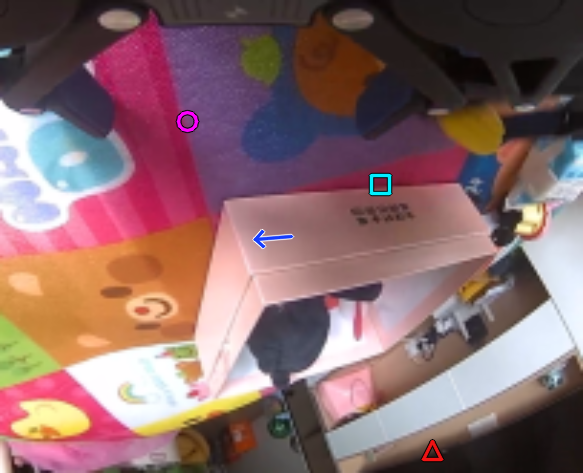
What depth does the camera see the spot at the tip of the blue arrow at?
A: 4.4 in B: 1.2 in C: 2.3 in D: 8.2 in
D
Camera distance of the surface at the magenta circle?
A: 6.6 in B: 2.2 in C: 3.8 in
A
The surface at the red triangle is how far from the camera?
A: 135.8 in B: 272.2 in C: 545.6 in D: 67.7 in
D
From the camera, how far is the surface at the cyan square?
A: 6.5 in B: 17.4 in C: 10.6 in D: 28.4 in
C
